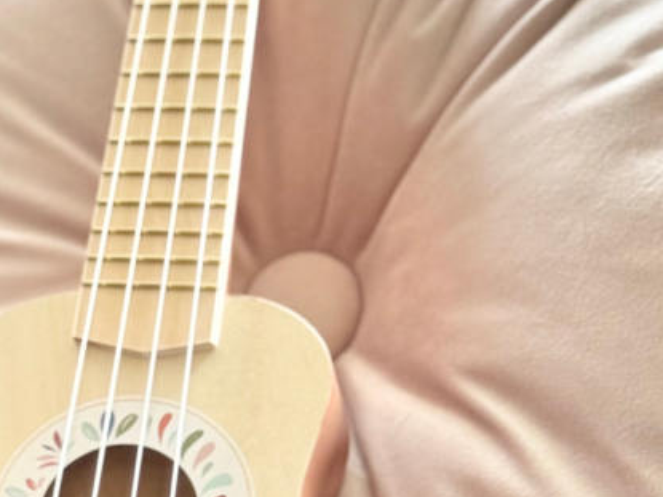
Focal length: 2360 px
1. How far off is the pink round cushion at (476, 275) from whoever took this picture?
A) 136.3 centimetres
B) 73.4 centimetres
B
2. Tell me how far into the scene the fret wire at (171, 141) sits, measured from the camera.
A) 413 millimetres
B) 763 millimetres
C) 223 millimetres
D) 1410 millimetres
B
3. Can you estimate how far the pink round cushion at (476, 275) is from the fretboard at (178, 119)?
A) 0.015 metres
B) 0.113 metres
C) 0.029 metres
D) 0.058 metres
B
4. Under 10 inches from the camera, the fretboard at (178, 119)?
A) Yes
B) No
B
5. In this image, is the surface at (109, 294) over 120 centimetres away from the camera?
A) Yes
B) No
B
